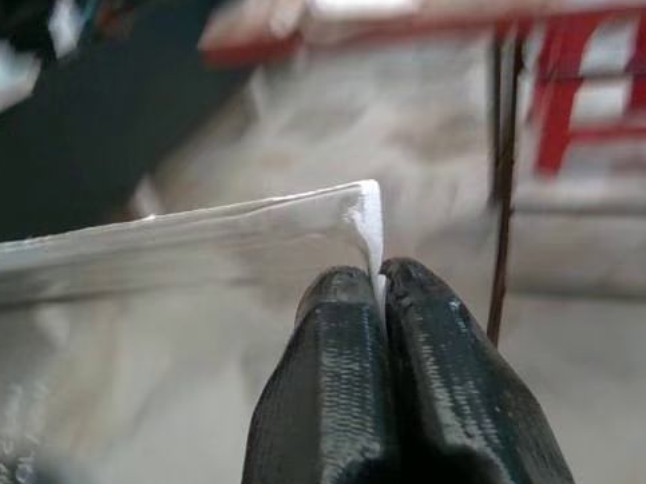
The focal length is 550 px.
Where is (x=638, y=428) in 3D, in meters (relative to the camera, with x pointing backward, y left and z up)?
(-0.844, -0.497, -0.293)

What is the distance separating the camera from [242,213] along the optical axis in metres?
0.105

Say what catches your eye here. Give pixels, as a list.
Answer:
- clear plastic container (126,257)

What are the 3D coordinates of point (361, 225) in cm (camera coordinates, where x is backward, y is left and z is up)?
(-9.6, -0.7, 0.3)

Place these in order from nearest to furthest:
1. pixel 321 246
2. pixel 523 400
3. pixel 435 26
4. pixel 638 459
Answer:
pixel 523 400 < pixel 321 246 < pixel 435 26 < pixel 638 459

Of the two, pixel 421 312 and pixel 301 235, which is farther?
pixel 301 235

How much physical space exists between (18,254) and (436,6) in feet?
1.202

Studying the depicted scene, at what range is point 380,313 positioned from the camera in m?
0.077

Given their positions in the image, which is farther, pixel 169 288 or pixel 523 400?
pixel 169 288

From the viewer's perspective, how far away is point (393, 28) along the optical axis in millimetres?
401

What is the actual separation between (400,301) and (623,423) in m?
0.947

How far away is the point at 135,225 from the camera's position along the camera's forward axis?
111 millimetres

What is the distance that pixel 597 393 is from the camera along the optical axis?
34.93 inches

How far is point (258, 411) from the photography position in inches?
2.53

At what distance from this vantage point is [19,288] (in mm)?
130

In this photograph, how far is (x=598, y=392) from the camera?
889mm
